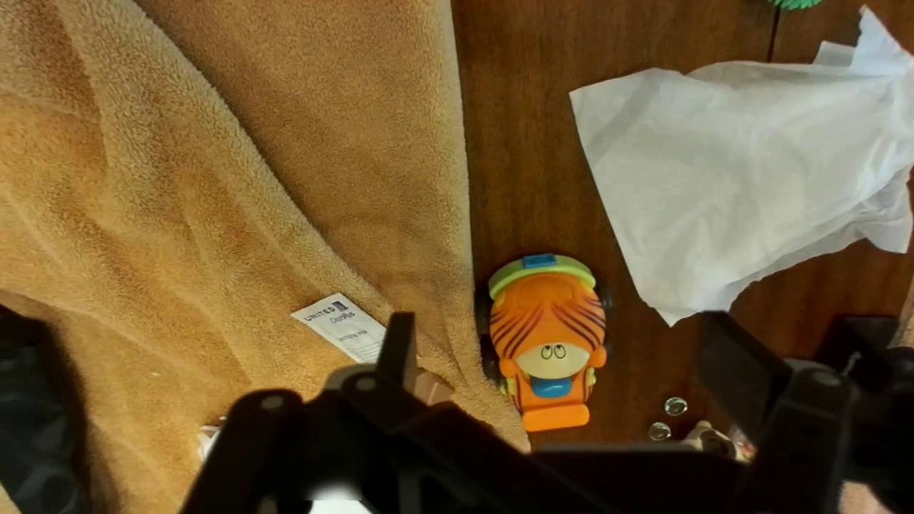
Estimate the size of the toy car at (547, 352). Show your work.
Actual size ≈ 12.3 cm
Endpoints: (536, 255), (557, 427)
Apparent size = √((557 − 536)² + (427 − 255)²) = 173 px
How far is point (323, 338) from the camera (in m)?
0.398
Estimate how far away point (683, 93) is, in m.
0.310
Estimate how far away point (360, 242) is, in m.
0.358
